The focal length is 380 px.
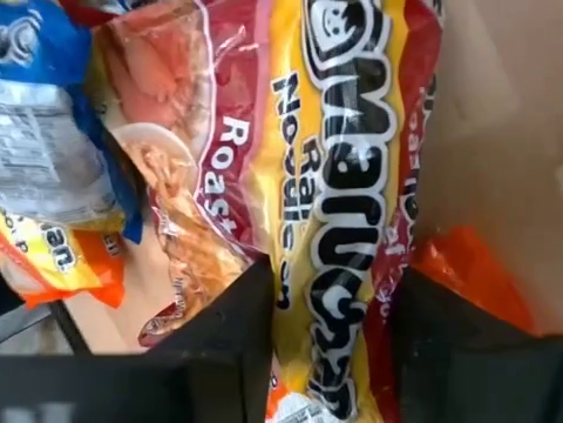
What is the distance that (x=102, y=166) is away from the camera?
0.140m

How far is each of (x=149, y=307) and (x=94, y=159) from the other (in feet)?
0.385

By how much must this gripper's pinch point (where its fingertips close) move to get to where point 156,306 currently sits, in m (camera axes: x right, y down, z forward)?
(-0.082, 0.036, 0.109)

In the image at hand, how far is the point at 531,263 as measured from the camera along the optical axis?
99 mm

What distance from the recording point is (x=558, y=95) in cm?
8.4

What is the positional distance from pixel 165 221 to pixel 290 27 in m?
0.074

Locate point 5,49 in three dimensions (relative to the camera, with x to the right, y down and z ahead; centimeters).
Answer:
(-7.8, -4.5, 10.6)

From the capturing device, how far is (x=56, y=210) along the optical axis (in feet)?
0.490

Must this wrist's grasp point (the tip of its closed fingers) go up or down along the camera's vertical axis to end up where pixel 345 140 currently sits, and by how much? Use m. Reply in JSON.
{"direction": "up", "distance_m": 0.031}

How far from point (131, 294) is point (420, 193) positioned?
0.188 metres

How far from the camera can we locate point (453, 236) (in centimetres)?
10.6

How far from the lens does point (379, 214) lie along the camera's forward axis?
7.5 cm

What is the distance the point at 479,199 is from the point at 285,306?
0.059 meters

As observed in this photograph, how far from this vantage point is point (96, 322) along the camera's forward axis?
0.290 meters

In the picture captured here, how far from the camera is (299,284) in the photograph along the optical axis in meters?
0.082

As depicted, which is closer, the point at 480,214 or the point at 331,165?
the point at 331,165

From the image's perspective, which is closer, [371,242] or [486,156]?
[371,242]

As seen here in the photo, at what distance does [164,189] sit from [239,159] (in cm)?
3.3

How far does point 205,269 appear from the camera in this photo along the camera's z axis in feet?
0.404

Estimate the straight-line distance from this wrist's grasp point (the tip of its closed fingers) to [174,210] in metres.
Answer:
0.050

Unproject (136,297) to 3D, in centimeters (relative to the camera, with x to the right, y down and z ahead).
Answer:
(-8.7, 5.2, 22.9)

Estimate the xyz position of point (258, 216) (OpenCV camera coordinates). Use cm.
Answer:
(-0.6, 0.1, 10.1)

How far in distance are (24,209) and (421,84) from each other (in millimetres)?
148

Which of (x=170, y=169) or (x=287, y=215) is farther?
(x=170, y=169)

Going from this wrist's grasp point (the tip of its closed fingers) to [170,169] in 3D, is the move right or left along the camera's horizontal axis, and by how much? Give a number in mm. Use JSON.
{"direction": "left", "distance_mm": 45}
